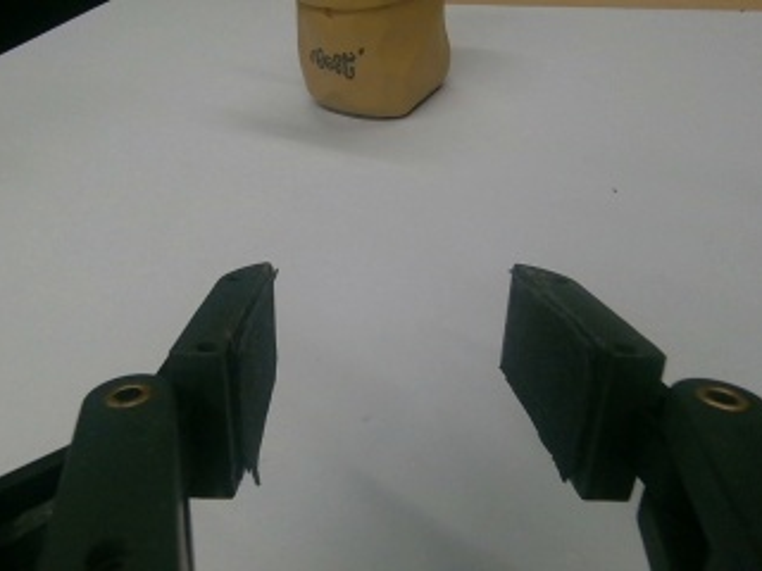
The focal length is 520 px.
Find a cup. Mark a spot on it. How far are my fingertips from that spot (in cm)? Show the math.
Where the fingertips would meet: pixel (387, 315), depth ≈ 11.2 cm
Cup: pixel (372, 58), depth ≈ 25.9 cm
Ahead = object depth - fingertip depth = 25.9 - 11.2 = 14.7 cm
Right of the fingertips ≈ 0.4 cm
Down from the fingertips ≈ -12.0 cm
Total distance = sqrt(ahead^2 + right^2 + down^2) = sqrt(14.7^2 + 0.4^2 + (-12.0)^2) = 19.0 cm
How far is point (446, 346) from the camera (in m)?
0.17
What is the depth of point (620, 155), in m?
0.23
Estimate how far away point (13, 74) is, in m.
0.47
